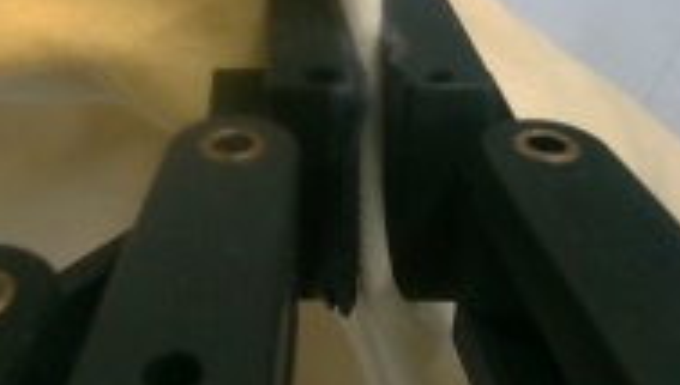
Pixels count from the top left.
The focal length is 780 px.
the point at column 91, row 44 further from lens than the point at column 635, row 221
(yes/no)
Yes
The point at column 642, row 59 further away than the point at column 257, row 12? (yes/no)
Yes
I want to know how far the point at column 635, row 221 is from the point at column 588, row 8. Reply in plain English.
roughly 27.8 centimeters
